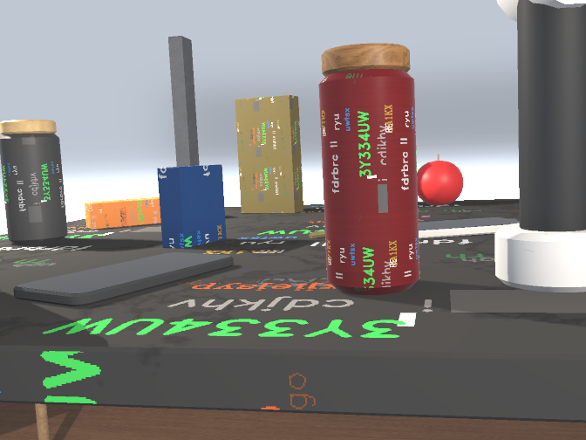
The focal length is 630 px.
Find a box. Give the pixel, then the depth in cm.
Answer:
(191, 205), 64.5 cm

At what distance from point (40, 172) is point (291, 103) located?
387mm

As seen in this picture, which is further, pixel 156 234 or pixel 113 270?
pixel 156 234

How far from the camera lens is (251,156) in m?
0.989

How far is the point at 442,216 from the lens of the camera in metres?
0.816

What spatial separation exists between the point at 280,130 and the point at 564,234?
0.643 m

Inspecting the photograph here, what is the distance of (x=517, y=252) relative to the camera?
14.87 inches

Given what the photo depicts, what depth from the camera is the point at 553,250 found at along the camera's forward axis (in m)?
0.363

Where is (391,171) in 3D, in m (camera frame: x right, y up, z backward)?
(0.059, 0.029, -0.375)

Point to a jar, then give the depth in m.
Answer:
(32, 182), 0.723 m

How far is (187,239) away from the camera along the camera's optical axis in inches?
25.19

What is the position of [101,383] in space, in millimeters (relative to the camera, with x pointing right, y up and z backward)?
(-93, -79, -310)

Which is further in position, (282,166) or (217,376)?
(282,166)

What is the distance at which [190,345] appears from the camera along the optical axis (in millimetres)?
303

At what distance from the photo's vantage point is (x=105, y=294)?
41.2cm

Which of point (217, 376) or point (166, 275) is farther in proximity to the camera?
point (166, 275)

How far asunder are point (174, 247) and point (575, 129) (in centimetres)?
40.7

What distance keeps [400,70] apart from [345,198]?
0.085 metres

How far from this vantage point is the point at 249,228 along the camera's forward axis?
794 millimetres
